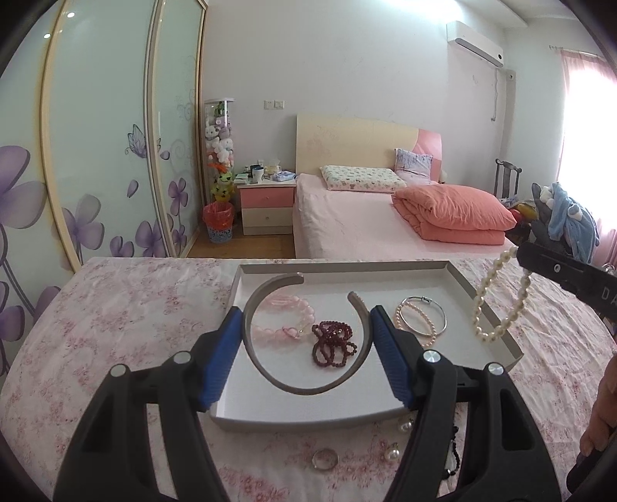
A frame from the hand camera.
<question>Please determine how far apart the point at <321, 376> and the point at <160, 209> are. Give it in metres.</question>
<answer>1.455 m</answer>
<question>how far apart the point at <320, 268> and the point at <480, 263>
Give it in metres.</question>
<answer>0.352 m</answer>
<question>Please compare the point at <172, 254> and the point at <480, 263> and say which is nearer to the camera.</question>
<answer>The point at <480, 263></answer>
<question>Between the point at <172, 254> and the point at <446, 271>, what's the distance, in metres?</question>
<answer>1.581 m</answer>
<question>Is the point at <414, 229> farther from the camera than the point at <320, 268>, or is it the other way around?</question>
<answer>The point at <414, 229></answer>
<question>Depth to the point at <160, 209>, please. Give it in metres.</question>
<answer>1.256 m</answer>
